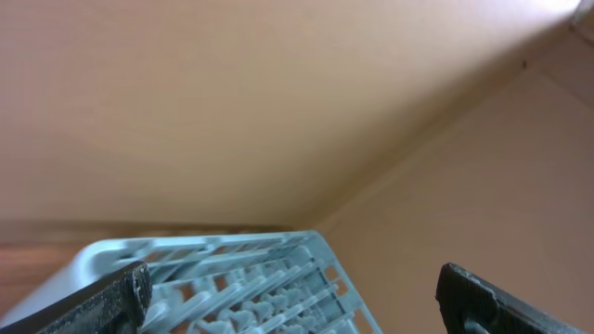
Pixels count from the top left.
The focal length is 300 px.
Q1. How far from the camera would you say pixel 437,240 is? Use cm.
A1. 61.3 cm

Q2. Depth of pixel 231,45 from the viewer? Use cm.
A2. 22.9 cm

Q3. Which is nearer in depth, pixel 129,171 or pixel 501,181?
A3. pixel 129,171

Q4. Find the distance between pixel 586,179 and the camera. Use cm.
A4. 52.4 cm

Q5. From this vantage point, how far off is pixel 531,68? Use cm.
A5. 59.3 cm

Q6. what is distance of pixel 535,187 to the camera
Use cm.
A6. 55.5 cm

